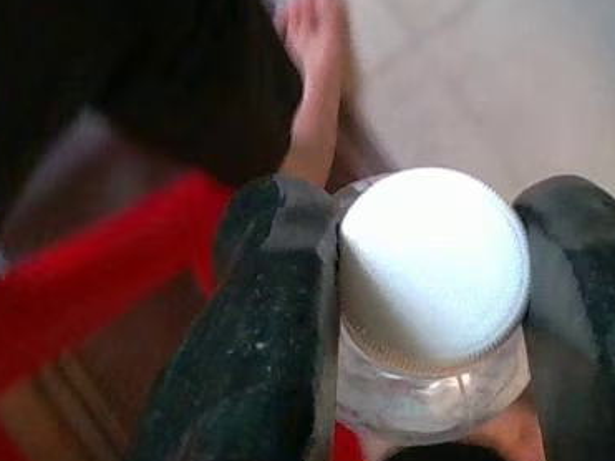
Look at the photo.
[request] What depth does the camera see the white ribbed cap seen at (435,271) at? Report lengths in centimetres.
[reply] 8.6 centimetres
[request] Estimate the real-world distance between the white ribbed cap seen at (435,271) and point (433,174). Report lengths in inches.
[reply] 0.6 inches
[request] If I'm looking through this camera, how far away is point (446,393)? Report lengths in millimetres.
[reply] 104 millimetres
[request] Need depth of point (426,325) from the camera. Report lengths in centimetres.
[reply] 8.5 centimetres
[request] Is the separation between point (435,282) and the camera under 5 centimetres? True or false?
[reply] false
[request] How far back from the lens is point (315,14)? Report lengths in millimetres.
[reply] 641 millimetres
